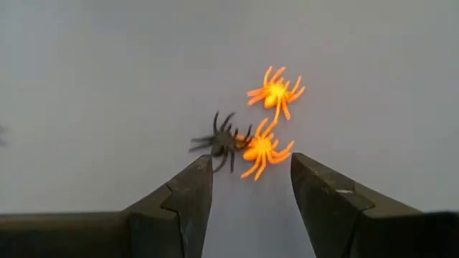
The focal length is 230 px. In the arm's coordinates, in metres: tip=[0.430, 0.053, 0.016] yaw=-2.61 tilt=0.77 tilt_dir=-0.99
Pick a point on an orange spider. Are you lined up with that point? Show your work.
Orange spider: at (263, 150)
Where the gripper would land if it went straight down: (249, 175)
Offset right in the image ≈ 0.008 m
Offset up in the image ≈ 0.013 m
Image right, in the arm's axes = (cos(yaw), sin(yaw)) = (cos(-2.61), sin(-2.61)) = (-0.862, -0.507)
Image up, in the arm's axes = (-sin(yaw), cos(yaw)) = (0.507, -0.862)
Move = offset right · image right + offset up · image up = 0.008 · (-0.862, -0.507) + 0.013 · (0.507, -0.862) = (0.000, -0.015) m
Target = tip + move = (0.430, 0.053) + (0.000, -0.015) = (0.430, 0.038) m
Distance to move = √(0.000² + (-0.015)²) = 0.015 m
Lined up (within 0.02 m)? 0.015 < 0.02, so yes
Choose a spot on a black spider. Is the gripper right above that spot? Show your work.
Black spider: at (220, 140)
Where the gripper would land if it went straight down: (249, 175)
Offset right in the image ≈ -0.016 m
Offset up in the image ≈ 0.019 m
Image right, in the arm's axes = (cos(yaw), sin(yaw)) = (cos(-2.61), sin(-2.61)) = (-0.862, -0.507)
Image up, in the arm's axes = (-sin(yaw), cos(yaw)) = (0.507, -0.862)
Move = offset right · image right + offset up · image up = -0.016 · (-0.862, -0.507) + 0.019 · (0.507, -0.862) = (0.023, -0.008) m
Target = tip + move = (0.430, 0.053) + (0.023, -0.008) = (0.453, 0.045) m
Distance to move = √(0.023² + (-0.008)²) = 0.024 m
Lined up (within 0.02 m)? 0.024 ≥ 0.02, so no
